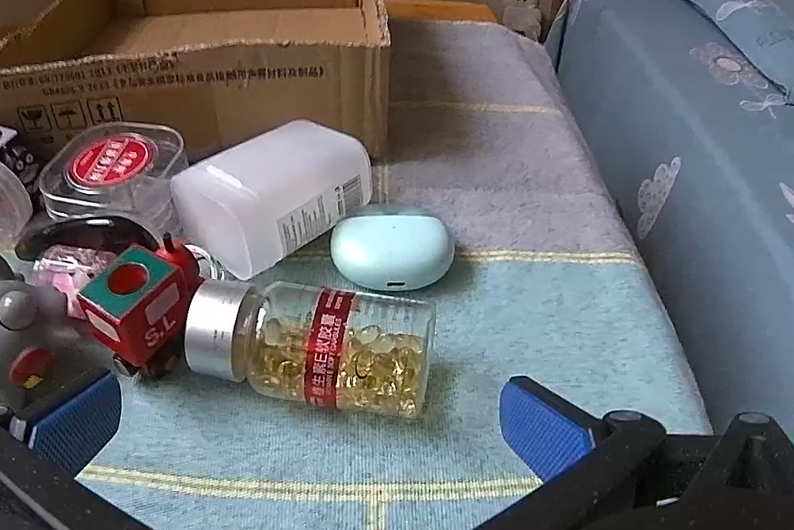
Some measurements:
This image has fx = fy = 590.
If the white container located at 274,193 were shoved to the right across the picture, would it head toward the edge or the middle? -> The middle.
Suppose the grey toy leans over sideways onto the capsule bottle located at 325,348. Which side of the grey toy should be propped, left or right, camera's view? -> Right.
